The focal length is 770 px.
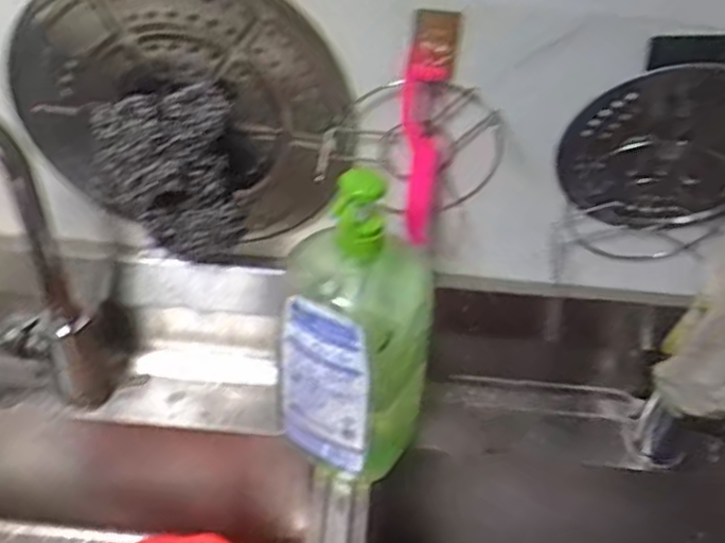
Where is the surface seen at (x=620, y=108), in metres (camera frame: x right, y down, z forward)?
(0.180, -0.114, 0.539)

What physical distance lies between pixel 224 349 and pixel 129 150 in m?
0.263

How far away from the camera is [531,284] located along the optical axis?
0.703m

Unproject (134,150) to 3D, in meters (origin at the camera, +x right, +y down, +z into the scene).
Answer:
(-0.173, -0.092, 0.583)

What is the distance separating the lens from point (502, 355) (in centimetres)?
74.0

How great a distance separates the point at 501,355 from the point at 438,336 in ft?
0.211

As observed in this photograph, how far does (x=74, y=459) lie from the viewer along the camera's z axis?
0.802 m

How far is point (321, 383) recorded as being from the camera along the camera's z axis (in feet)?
2.006

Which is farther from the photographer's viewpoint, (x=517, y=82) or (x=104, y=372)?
(x=104, y=372)

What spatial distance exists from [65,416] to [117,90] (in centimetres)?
33.1

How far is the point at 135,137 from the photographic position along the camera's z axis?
57.8cm

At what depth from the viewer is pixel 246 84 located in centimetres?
59.0

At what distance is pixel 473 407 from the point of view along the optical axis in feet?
2.419

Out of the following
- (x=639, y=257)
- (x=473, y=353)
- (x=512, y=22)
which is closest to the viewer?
(x=512, y=22)

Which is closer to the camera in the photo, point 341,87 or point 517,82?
point 341,87

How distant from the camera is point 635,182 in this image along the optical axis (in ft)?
1.967

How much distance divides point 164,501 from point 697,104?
693 mm

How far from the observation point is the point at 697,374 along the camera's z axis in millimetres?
516

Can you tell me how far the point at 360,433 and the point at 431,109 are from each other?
0.856ft

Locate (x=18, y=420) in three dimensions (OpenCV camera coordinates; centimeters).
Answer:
(-33.6, 14.6, 75.4)

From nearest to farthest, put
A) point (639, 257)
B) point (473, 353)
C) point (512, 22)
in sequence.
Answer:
point (512, 22) < point (639, 257) < point (473, 353)

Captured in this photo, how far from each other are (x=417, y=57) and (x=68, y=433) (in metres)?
0.503

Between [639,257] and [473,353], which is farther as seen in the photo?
[473,353]
